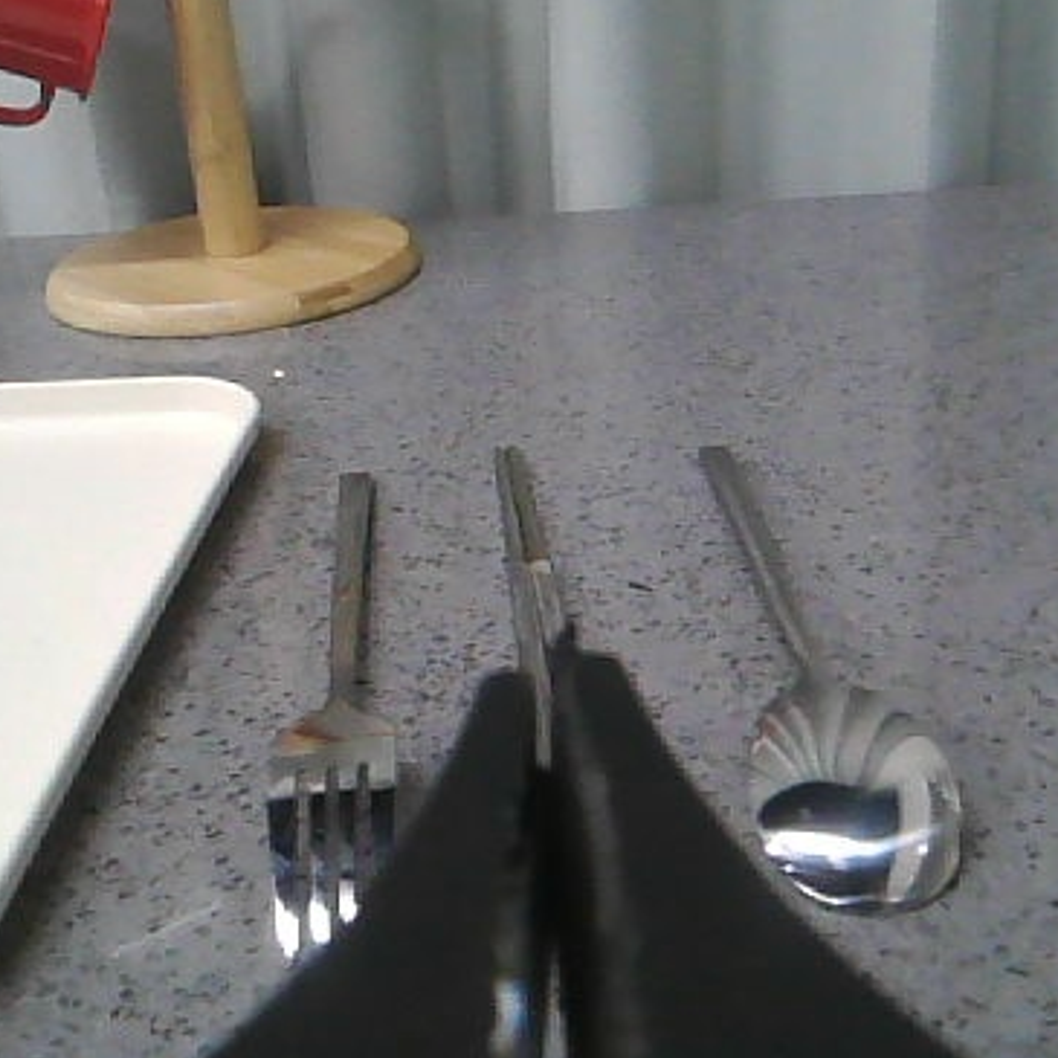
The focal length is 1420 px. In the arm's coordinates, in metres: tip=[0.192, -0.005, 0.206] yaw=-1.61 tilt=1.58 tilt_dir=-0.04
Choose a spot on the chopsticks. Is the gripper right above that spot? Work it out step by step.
Chopsticks: pixel (529, 543)
Where the gripper would land: below the image
Offset right in the image ≈ -0.011 m
Offset up in the image ≈ 0.226 m
Image right, in the arm's axes = (cos(yaw), sin(yaw)) = (cos(-1.61), sin(-1.61)) = (-0.039, -0.999)
Image up, in the arm's axes = (-sin(yaw), cos(yaw)) = (0.999, -0.039)
Move = offset right × image right + offset up × image up = -0.011 × (-0.039, -0.999) + 0.226 × (0.999, -0.039) = (0.226, 0.002) m
Target = tip + move = (0.192, -0.005) + (0.226, 0.002) = (0.418, -0.003) m
Distance to move = √(0.226² + 0.002²) = 0.226 m
Lined up (within 0.02 m)? 0.226 ≥ 0.02, so no
